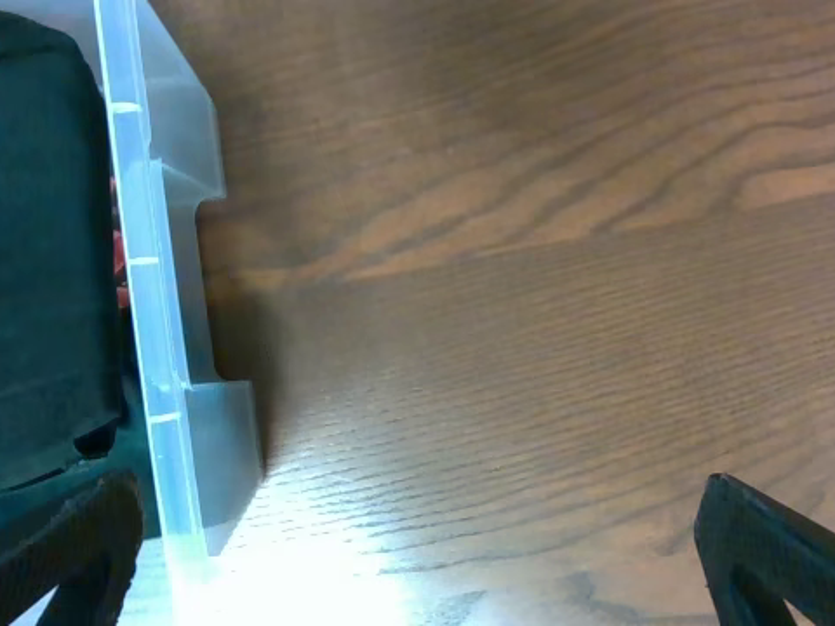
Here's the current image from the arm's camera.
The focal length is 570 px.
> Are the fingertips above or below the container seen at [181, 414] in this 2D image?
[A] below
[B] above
[A] below
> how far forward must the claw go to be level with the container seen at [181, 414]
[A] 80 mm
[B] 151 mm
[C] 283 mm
[A] 80 mm
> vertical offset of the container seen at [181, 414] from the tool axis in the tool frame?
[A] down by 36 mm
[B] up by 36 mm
[A] down by 36 mm
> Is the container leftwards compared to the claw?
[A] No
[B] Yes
[B] Yes
